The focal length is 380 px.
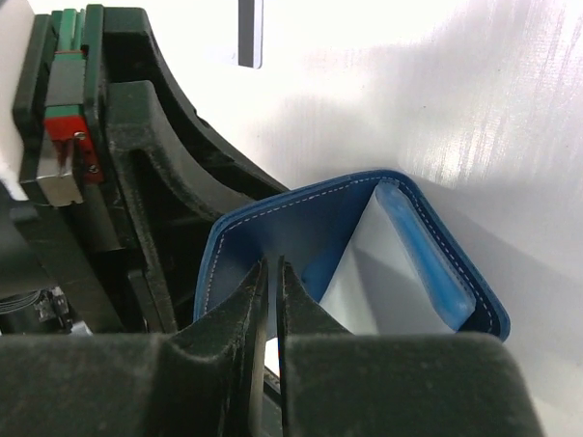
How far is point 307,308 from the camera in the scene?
0.095 meters

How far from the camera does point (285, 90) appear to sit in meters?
0.186

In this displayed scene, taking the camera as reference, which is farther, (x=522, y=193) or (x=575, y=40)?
(x=522, y=193)

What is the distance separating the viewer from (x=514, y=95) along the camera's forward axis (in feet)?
0.383

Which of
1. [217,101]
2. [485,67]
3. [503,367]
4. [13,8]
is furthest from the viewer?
[217,101]

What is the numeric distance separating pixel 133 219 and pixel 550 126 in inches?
4.82

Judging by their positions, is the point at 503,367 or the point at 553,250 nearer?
the point at 503,367

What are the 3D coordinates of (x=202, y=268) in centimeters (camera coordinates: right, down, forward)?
(-2.8, 1.6, 12.0)

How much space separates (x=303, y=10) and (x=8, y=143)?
13.3cm

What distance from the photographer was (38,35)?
97 millimetres

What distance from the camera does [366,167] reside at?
16.5cm

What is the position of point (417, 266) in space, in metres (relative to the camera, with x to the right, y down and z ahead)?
(0.042, 0.016, 0.126)

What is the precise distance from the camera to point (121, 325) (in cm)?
12.8

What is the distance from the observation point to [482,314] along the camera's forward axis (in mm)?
113

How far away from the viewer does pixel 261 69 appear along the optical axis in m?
0.194

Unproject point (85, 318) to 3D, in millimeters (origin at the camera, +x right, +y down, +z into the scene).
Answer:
(-66, 32, 120)

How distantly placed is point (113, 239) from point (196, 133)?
49mm

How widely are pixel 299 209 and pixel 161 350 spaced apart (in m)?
0.102

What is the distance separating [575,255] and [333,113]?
104 mm

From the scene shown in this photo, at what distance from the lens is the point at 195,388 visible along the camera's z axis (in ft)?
0.140

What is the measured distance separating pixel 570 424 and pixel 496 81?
121 mm

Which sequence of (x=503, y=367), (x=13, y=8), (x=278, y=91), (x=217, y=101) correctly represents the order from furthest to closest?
(x=217, y=101) → (x=278, y=91) → (x=13, y=8) → (x=503, y=367)
